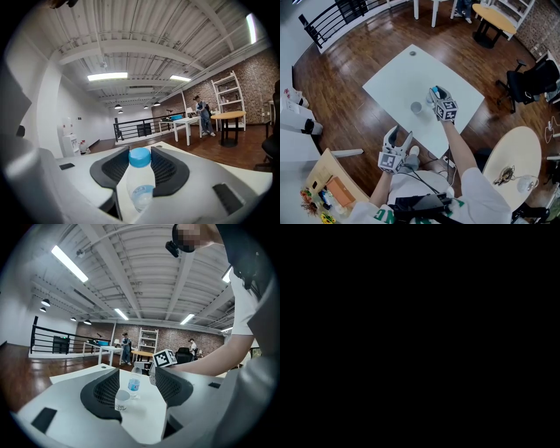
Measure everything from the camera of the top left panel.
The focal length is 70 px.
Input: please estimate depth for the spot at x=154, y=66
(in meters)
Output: 2.349
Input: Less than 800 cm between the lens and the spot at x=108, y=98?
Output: Yep.
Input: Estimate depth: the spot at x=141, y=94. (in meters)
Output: 5.072
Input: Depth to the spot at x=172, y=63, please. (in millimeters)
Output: 2173
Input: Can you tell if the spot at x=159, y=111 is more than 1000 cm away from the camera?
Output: Nope.
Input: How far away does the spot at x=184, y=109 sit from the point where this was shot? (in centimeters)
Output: 413.4
